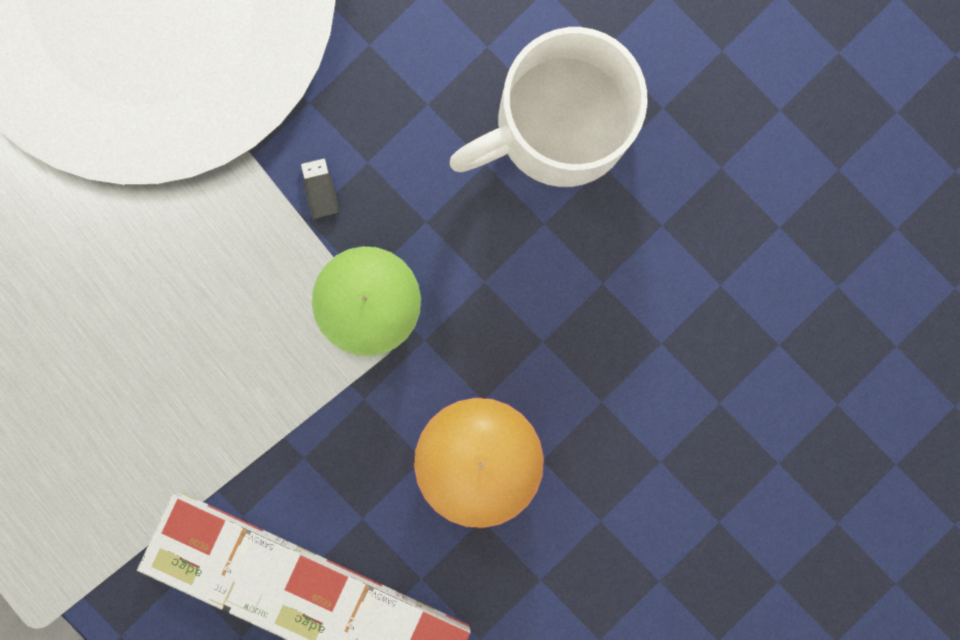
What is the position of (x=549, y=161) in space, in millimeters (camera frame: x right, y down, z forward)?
(39, -88, 1065)

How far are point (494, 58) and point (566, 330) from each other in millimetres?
169

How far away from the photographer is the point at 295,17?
113.2cm

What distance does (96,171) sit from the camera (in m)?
1.12

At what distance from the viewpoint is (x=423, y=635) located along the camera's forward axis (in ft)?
3.58

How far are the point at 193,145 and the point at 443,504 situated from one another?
257mm

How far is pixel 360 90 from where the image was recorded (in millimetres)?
1147

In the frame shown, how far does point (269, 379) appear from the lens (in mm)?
1137

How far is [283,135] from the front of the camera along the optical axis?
114.4 cm

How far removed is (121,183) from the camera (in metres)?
1.12

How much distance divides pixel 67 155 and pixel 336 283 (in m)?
0.18

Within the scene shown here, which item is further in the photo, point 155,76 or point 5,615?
point 5,615

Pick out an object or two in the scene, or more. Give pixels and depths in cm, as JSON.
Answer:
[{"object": "box", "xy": [281, 582], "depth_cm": 109.1}]

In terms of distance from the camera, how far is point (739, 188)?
3.773 feet

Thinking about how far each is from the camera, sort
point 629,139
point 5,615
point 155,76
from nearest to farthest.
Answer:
1. point 629,139
2. point 155,76
3. point 5,615

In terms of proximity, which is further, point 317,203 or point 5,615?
point 5,615

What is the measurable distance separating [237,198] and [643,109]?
250 mm

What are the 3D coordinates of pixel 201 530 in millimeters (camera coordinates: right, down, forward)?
(-158, 120, 1091)
